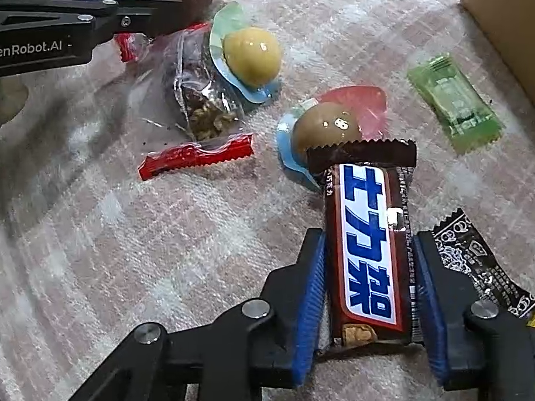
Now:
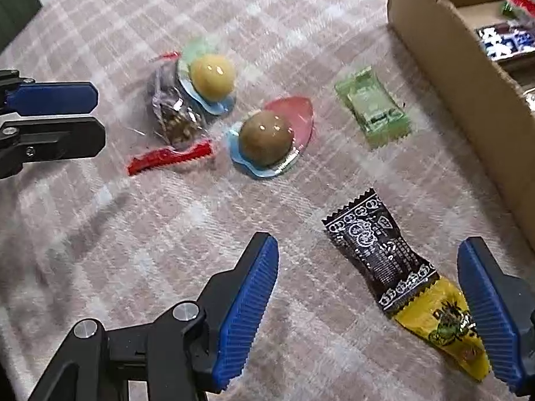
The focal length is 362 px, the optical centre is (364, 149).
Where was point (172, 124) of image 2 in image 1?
[198, 114]
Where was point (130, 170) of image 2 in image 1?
[142, 173]
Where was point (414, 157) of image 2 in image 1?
[506, 167]
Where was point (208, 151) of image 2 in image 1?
[247, 151]
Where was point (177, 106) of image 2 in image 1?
[205, 90]
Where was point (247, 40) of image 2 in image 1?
[292, 12]
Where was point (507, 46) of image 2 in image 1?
out of view
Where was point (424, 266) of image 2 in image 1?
[524, 298]
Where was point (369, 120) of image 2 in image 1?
[454, 120]
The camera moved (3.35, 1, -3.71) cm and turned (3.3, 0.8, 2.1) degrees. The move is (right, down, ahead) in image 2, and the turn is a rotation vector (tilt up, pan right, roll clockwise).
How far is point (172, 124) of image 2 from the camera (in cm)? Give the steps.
Same point in image 1: (198, 114)
Lens distortion: too large to triangulate
Estimated depth: about 17.2 cm
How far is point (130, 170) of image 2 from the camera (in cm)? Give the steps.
Same point in image 1: (142, 173)
Lens distortion: too large to triangulate
Estimated depth: about 17.1 cm
